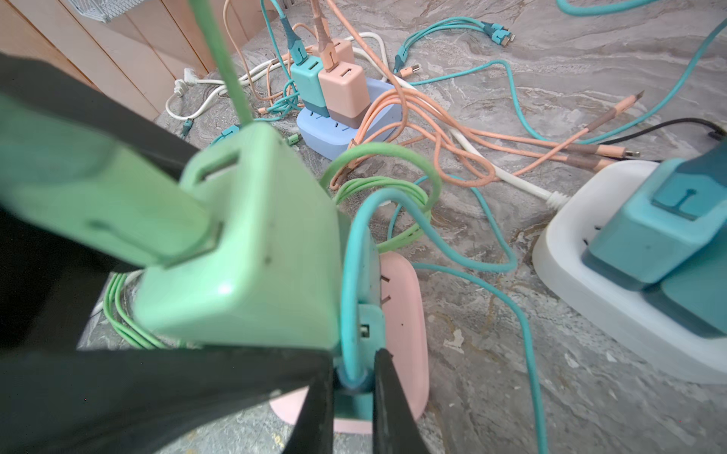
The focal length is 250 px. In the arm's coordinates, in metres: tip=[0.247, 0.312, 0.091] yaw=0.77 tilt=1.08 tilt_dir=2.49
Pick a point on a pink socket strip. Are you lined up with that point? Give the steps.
Pink socket strip: pixel (401, 314)
Spot straight below the gripper: (380, 382)
Gap right in the image ≈ 0.021 m
Gap up in the image ≈ 0.026 m
Image right, in the arm's axes = (cos(yaw), sin(yaw)) = (cos(0.77), sin(0.77)) = (0.718, 0.696)
Image up, in the arm's axes = (-sin(yaw), cos(yaw)) = (-0.696, 0.718)
Move = gap right * image right + gap up * image up = 0.021 * (0.718, 0.696) + 0.026 * (-0.696, 0.718) = (-0.003, 0.033) m
New position = tip + move = (0.247, 0.312) + (-0.003, 0.033) = (0.244, 0.345) m
Distance to move = sqrt((-0.003)^2 + 0.033^2) = 0.033 m
Lined up (within 0.02 m)? 0.033 >= 0.02, so no
